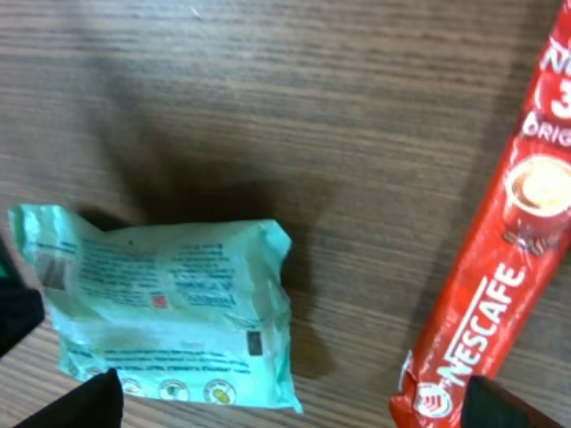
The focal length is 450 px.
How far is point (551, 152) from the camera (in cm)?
12.4
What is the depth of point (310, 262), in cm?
17.2
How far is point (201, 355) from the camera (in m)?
0.169
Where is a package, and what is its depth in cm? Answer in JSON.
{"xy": [168, 302], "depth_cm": 16.2}
